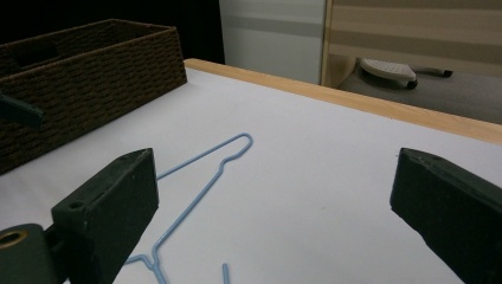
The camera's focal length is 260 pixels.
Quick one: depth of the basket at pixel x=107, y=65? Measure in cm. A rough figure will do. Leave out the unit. 43
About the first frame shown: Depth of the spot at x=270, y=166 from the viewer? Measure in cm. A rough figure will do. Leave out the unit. 34
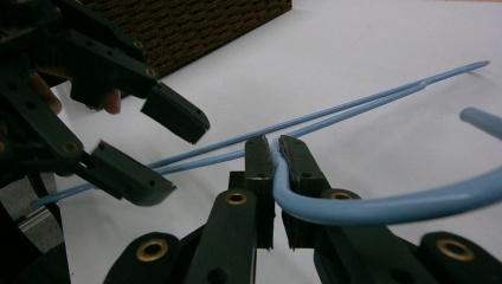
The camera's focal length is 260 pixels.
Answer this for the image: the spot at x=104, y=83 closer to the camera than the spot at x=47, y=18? No
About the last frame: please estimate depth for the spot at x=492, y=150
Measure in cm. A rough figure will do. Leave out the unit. 16
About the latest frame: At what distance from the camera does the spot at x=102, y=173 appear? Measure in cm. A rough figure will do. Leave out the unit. 13
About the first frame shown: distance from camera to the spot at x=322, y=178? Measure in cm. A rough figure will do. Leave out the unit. 32
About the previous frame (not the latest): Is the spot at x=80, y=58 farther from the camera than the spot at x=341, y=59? No
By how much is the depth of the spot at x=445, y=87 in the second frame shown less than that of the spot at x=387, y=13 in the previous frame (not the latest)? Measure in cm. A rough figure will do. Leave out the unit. 97
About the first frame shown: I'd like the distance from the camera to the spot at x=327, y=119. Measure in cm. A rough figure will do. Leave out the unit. 41
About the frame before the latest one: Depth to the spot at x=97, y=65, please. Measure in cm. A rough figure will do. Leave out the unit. 42
